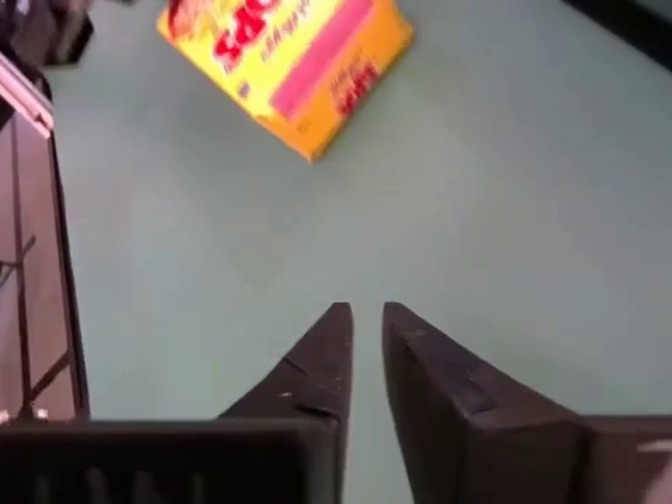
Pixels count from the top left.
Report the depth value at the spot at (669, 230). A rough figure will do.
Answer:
Around 13cm.
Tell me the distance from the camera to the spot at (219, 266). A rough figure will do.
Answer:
Around 23cm.
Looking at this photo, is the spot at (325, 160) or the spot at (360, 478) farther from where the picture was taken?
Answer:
The spot at (325, 160).
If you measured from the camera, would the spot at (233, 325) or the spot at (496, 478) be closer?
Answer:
The spot at (496, 478).
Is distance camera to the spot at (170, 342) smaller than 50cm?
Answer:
Yep.
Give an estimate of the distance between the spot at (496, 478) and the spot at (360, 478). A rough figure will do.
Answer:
Around 12cm.
